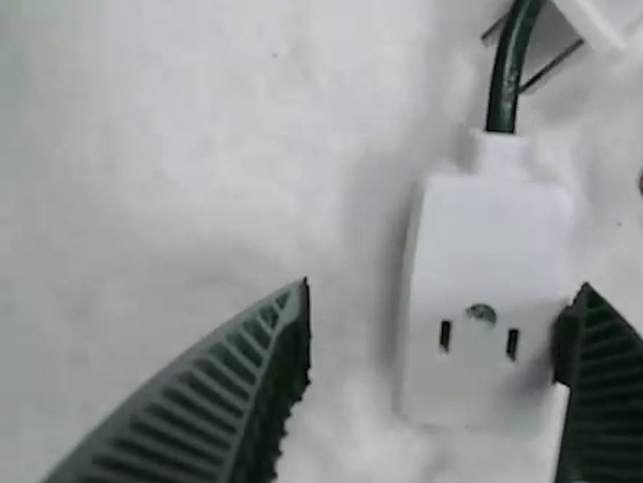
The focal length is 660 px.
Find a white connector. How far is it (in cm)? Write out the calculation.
Location: (489, 238)
Edge pixels: (471, 424), (501, 134)
Apparent size = sqrt((501 - 471)^2 + (424 - 134)^2) = 292 px
Actual size: about 5.7 cm
Distance = focal length * actual size / apparent size = 660 * 5.7 / 292 = 12.9 cm
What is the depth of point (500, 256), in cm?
12.3
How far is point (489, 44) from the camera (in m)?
0.134
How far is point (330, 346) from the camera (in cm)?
15.1
